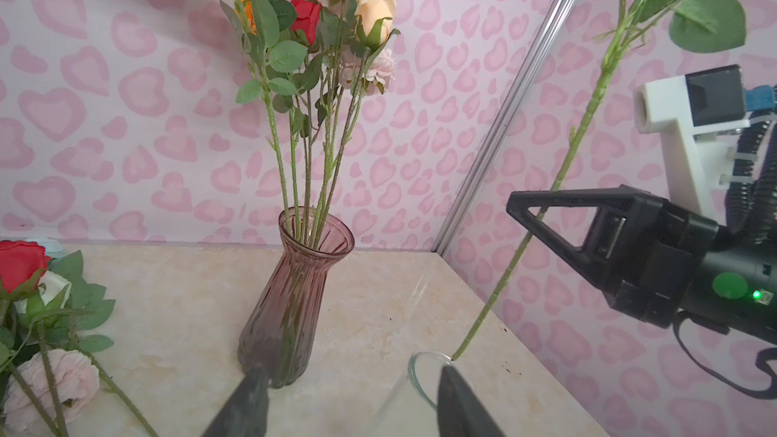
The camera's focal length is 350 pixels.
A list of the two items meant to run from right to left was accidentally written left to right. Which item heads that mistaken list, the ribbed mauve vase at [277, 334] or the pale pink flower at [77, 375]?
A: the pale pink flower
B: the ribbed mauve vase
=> A
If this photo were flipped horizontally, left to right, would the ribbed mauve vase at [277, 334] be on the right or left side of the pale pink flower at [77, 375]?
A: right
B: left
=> B
